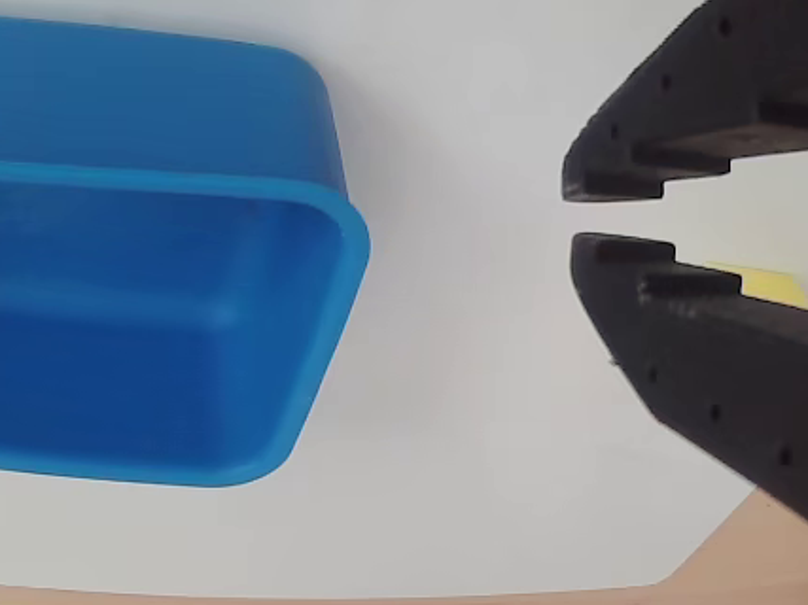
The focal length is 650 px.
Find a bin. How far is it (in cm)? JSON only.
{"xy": [50, 258], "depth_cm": 26.7}
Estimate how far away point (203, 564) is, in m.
0.394
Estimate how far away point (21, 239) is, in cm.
26.2
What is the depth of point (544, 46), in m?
0.231
